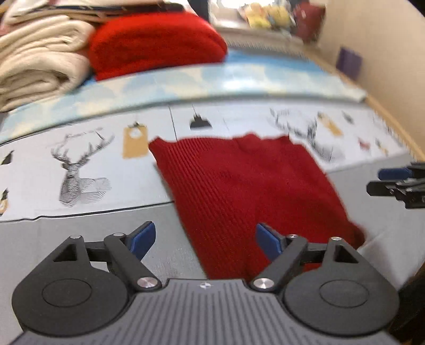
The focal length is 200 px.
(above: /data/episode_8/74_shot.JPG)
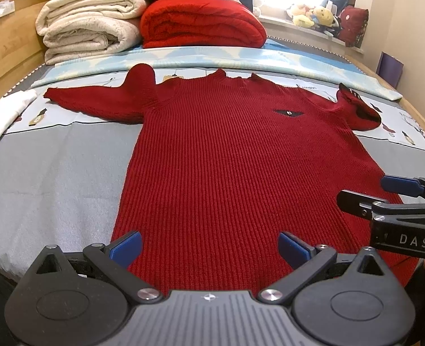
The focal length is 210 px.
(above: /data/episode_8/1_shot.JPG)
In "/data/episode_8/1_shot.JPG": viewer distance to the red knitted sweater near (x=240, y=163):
0.33m
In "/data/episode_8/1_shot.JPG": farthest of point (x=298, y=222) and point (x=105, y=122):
point (x=105, y=122)
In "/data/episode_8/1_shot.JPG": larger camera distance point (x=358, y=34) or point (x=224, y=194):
point (x=358, y=34)
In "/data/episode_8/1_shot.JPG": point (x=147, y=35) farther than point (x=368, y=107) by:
0.27m
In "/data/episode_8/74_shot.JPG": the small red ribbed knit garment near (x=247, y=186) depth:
0.27m
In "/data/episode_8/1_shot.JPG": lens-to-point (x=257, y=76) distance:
0.55m
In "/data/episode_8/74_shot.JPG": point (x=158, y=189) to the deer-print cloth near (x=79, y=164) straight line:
0.21m
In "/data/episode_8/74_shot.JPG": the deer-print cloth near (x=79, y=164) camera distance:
0.38m
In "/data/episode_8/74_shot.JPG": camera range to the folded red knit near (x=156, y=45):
0.60m
